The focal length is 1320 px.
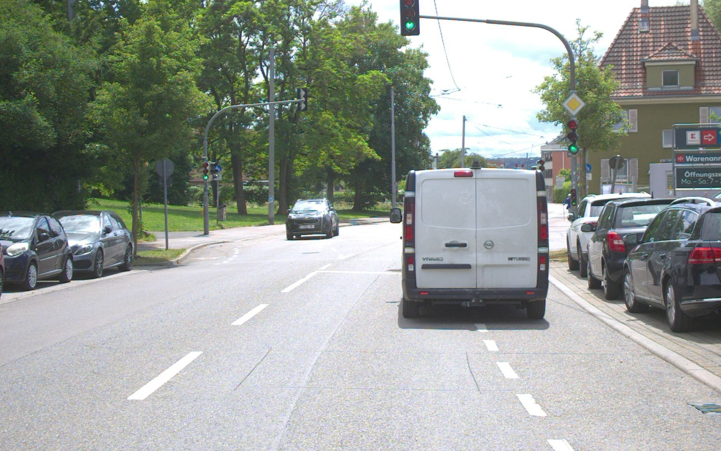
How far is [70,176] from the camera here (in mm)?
39739

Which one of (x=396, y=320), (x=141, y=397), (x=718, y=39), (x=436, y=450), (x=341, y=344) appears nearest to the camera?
(x=436, y=450)

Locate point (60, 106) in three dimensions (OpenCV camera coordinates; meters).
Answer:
(-7.93, -3.11, 34.82)

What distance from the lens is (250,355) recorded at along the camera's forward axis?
1288 cm

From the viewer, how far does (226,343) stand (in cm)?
1394

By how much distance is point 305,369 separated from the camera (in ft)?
39.0

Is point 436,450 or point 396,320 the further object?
point 396,320

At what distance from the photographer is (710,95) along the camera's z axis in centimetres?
7239

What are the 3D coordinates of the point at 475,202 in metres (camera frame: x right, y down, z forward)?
(1.41, -0.28, 16.15)

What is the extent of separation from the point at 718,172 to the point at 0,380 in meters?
31.1

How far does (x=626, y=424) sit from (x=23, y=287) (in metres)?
18.2

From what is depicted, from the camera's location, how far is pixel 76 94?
116ft

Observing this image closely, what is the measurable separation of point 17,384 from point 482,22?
22.3 m

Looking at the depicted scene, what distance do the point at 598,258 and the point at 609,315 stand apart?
4676 millimetres

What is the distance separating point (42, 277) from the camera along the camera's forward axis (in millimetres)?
24715

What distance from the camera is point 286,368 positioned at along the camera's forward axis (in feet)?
39.2

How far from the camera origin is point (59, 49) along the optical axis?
3441 centimetres

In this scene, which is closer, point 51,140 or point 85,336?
point 85,336

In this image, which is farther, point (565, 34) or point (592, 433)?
point (565, 34)

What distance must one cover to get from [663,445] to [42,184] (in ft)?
101

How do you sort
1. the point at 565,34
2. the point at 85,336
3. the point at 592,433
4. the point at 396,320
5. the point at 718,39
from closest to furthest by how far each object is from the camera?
the point at 592,433
the point at 85,336
the point at 396,320
the point at 565,34
the point at 718,39

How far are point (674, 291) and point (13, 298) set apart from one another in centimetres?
1190

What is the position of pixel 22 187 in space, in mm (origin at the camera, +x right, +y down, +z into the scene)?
(-9096, -1015, 35569)
